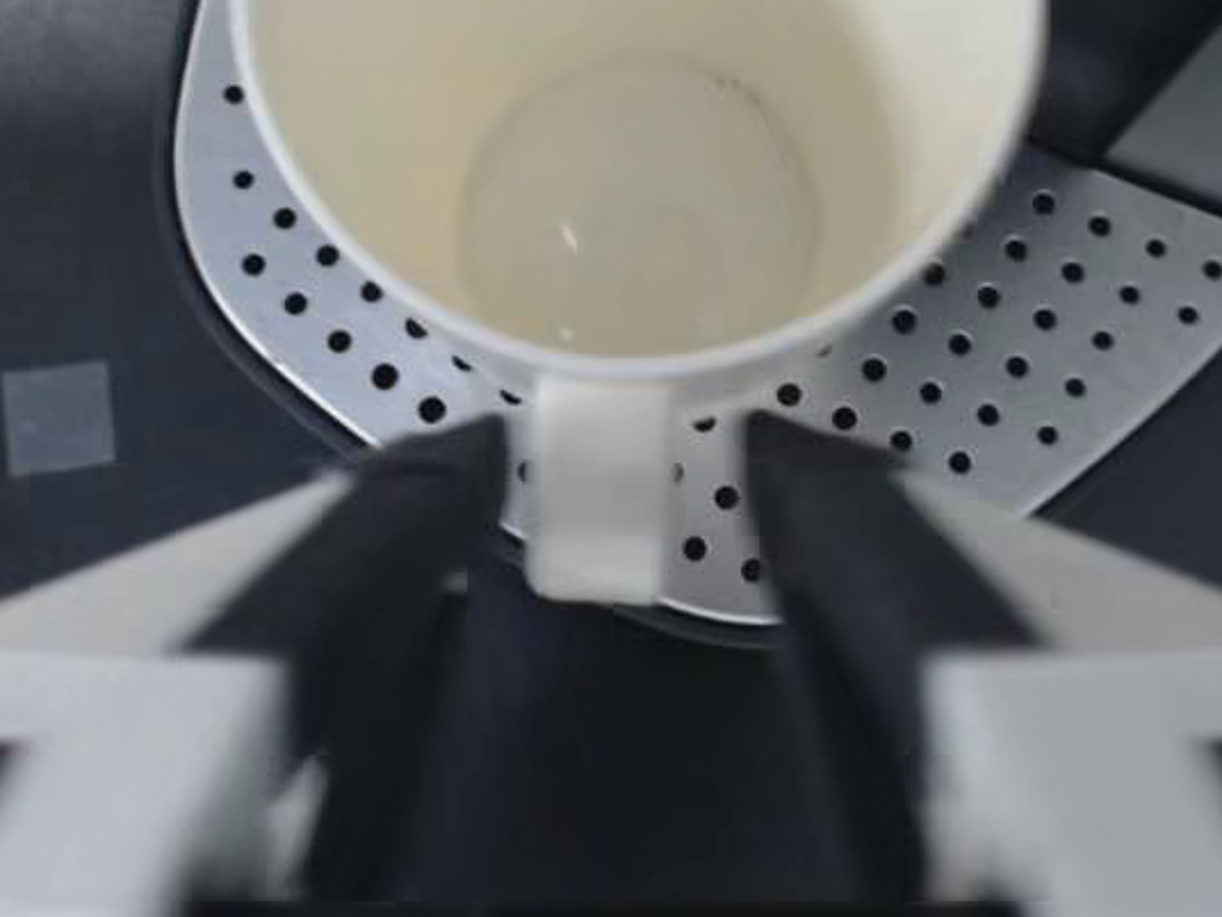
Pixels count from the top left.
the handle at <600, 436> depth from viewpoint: 0.139 m
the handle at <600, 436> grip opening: 0.014 m
